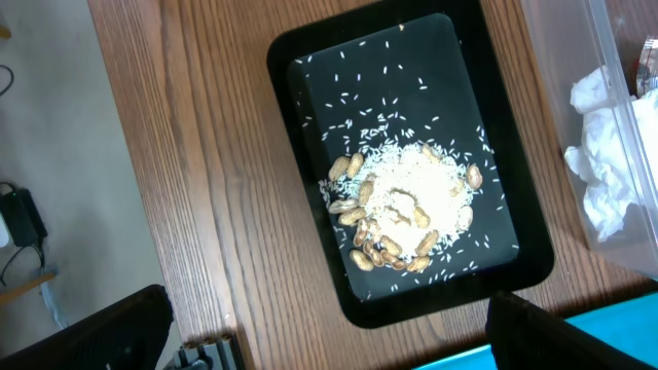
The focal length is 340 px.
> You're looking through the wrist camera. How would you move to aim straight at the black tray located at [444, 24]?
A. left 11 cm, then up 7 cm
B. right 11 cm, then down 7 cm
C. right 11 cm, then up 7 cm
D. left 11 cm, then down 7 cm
C
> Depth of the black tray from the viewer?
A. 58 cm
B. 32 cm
B
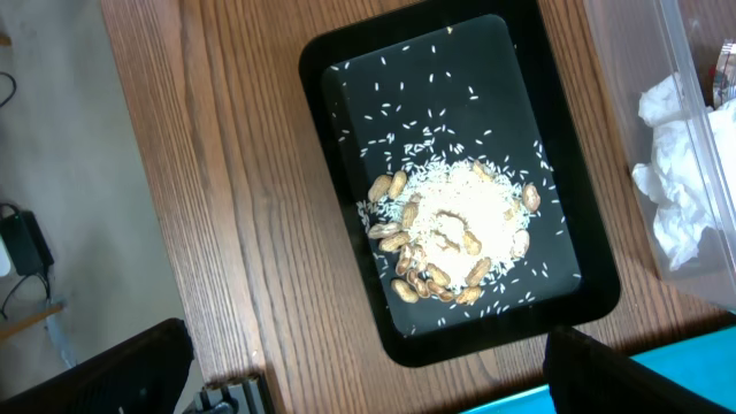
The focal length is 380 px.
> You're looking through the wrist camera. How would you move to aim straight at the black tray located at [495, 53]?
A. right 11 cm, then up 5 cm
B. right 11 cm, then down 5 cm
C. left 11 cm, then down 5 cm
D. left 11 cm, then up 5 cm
A
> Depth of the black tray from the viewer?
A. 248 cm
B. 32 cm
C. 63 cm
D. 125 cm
B
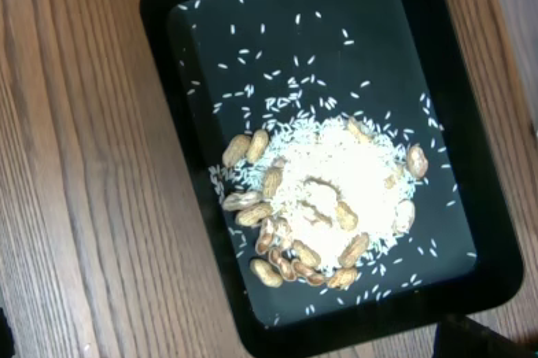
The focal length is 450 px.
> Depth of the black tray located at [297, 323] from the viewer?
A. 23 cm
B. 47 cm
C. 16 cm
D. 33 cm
D
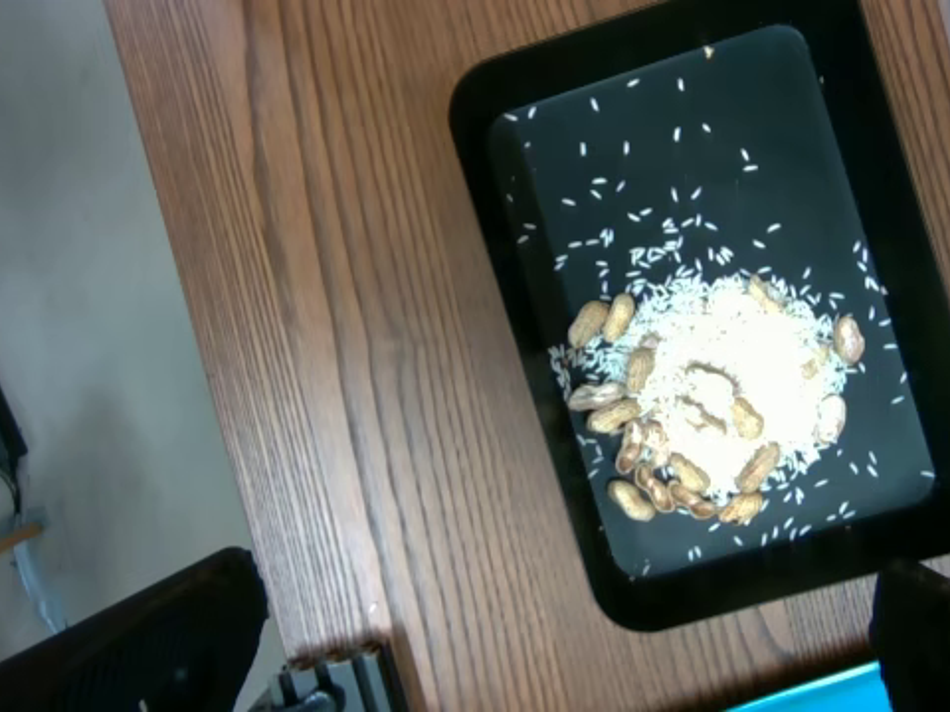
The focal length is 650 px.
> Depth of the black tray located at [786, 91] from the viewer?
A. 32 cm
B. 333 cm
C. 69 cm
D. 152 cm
A
